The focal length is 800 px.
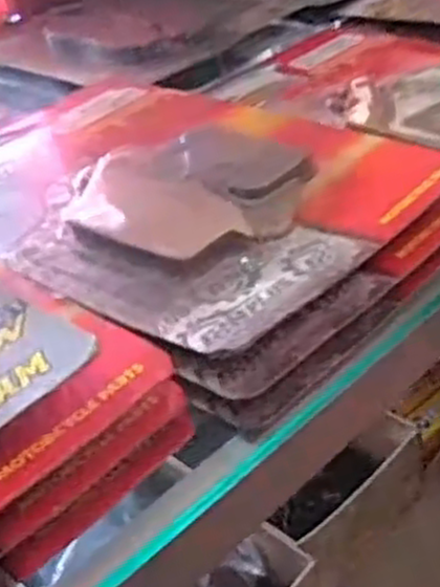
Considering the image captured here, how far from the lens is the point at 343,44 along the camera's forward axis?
1.265 feet

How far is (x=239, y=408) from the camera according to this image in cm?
20.0

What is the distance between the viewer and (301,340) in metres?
0.204

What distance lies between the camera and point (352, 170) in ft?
0.840

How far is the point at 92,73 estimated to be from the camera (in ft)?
1.230

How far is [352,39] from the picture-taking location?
389 mm

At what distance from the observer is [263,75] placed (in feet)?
1.228

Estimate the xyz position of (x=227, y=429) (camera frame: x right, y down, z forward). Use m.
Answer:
(0.002, 0.034, 0.197)

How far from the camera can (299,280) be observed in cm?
21.1

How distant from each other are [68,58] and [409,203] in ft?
0.728

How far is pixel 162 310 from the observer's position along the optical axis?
0.693 feet

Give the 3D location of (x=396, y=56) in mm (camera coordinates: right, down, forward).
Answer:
(79, -104, 365)

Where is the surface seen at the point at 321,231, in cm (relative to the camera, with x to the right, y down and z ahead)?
(2.9, -1.7, 23.0)
